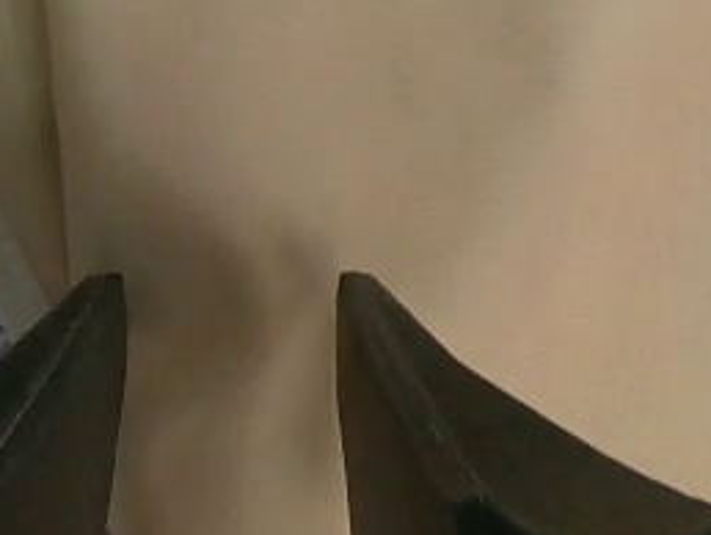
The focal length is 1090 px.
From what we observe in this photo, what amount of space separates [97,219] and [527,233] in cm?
6.5

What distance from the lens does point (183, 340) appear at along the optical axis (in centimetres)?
15.5

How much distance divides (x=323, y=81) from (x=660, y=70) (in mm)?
53

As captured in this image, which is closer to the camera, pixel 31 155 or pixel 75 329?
pixel 75 329

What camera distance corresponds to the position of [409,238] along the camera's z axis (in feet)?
0.531

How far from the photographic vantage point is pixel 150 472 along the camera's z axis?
158 millimetres

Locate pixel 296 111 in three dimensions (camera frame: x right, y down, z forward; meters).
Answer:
(-0.008, -0.022, 0.151)

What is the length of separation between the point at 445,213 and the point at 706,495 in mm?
72

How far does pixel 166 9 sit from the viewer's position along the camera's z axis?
0.462 ft

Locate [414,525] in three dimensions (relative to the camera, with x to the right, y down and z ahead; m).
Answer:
(0.004, 0.019, 0.083)

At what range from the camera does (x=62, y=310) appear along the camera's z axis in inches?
4.90

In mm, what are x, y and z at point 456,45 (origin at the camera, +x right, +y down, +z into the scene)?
(14, -32, 156)

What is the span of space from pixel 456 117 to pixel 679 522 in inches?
3.73

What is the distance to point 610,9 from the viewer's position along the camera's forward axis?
0.160m

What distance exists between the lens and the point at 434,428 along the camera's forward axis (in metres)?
0.092

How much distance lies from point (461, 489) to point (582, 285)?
10.0 cm

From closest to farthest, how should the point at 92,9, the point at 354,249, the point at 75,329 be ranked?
the point at 75,329 < the point at 92,9 < the point at 354,249

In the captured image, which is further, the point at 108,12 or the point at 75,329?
the point at 108,12

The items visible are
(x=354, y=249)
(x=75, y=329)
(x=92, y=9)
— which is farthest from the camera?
(x=354, y=249)

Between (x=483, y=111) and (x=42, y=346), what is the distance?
0.252ft

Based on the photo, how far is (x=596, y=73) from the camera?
0.534ft

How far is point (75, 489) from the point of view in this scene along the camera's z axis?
0.333 ft
